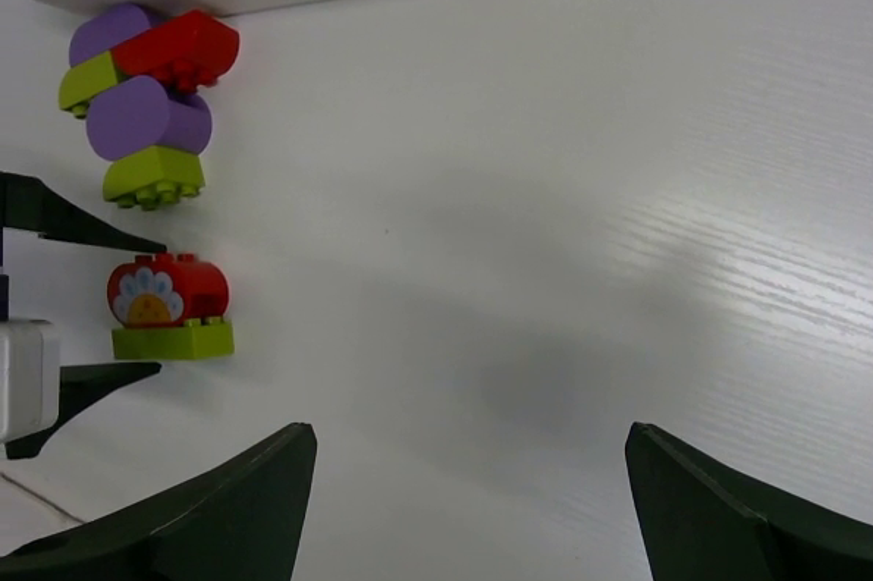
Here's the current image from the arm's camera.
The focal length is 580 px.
Input: If the green lego near x=194, y=341 were dragged vertically to the bottom of the photo, would the bottom-right quarter contain it? Return JSON.
Output: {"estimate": "no"}
Input: Between saying the purple lego near x=135, y=116 is on the photo's right and saying it is on the photo's left, which is the mistake, the second or the first? Return JSON.
Output: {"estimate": "the first"}
Input: To tow the green lego near x=194, y=341 closer to the centre of the photo, which side of it should the rope be tied to, right or left? Return JSON.
Output: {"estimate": "right"}
Input: Starting from the centre of the picture, which direction leads toward the purple lego near x=135, y=116, right or left? Return JSON.
Output: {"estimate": "left"}
